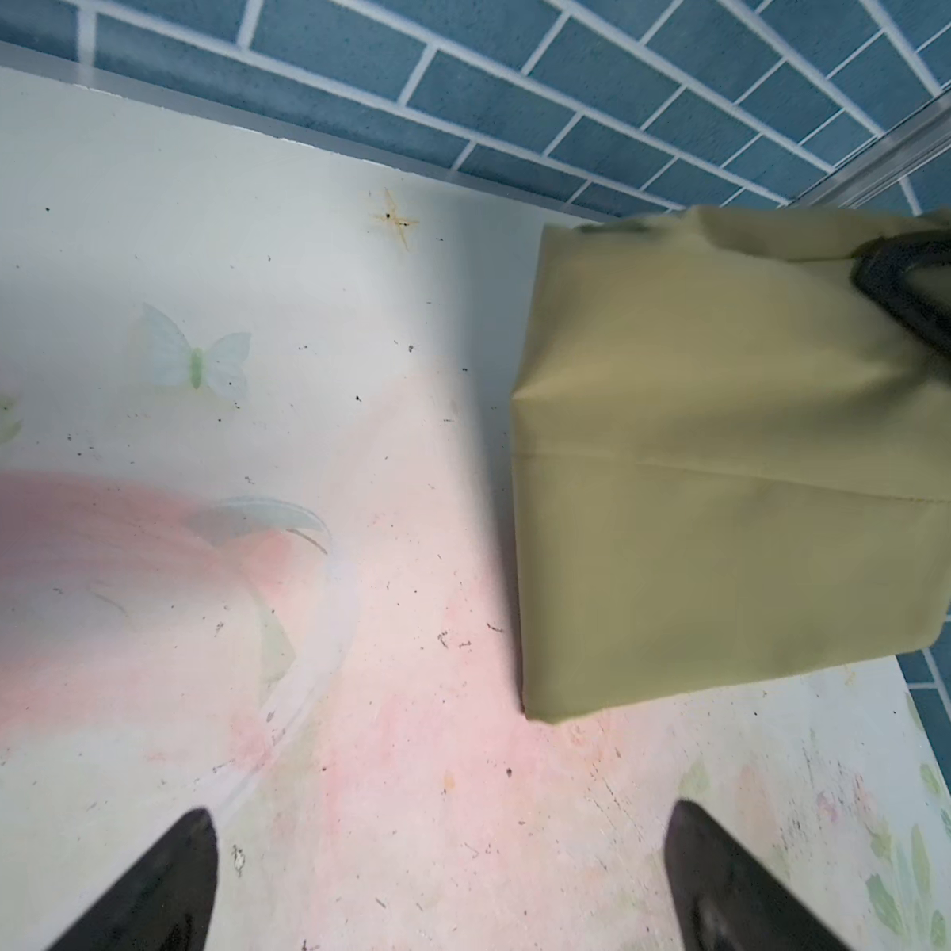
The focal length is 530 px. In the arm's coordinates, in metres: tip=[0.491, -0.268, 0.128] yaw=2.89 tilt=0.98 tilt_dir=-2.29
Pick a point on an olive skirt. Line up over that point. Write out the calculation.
Olive skirt: at (725, 494)
Where the gripper would land: (245, 783)
Offset right in the picture ≈ 0.152 m
Offset up in the picture ≈ 0.098 m
Picture right, in the arm's axes = (cos(yaw), sin(yaw)) = (cos(2.89), sin(2.89)) = (-0.969, 0.249)
Picture up, in the arm's axes = (-sin(yaw), cos(yaw)) = (-0.249, -0.969)
Move = offset right · picture right + offset up · picture up = 0.152 · (-0.969, 0.249) + 0.098 · (-0.249, -0.969) = (-0.172, -0.057) m
Goal = tip + move = (0.491, -0.268) + (-0.172, -0.057) = (0.319, -0.325) m
Distance to move = √((-0.172)² + (-0.057)²) = 0.181 m
Lined up before the move (within 0.02 m)? 0.181 ≥ 0.02, so no
